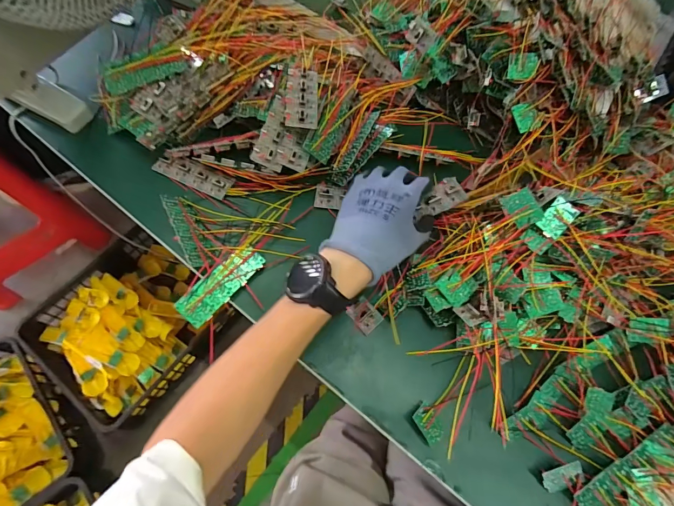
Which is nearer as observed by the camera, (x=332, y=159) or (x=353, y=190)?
(x=353, y=190)

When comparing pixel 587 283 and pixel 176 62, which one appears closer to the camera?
pixel 587 283

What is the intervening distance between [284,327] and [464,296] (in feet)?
0.629

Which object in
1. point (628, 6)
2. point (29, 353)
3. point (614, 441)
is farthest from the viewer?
point (29, 353)

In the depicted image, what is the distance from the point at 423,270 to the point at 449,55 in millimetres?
274

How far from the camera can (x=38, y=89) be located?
1.548ft

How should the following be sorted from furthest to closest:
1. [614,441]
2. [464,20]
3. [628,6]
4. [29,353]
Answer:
[29,353]
[628,6]
[464,20]
[614,441]

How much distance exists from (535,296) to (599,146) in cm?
25.4

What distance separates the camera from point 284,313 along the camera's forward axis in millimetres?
335

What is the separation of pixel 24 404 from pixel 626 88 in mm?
1313

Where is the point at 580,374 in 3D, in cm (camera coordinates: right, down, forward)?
(25.4, 12.7, 37.6)

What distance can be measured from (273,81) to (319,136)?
0.155m

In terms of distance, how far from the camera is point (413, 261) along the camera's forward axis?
1.347ft

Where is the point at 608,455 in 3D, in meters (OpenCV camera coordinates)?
(0.265, 0.197, 0.351)

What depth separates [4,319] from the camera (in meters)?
1.079

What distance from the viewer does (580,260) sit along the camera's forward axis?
1.160 feet

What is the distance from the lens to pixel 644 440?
0.356 meters

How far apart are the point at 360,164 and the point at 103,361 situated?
0.867 m

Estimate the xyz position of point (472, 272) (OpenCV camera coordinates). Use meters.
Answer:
(0.143, 0.020, 0.380)

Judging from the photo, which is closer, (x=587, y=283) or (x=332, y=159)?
(x=587, y=283)

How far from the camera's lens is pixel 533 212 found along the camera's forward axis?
0.353 m

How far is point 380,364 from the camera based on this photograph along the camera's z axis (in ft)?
1.269

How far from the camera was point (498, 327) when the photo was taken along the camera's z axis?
36.3cm
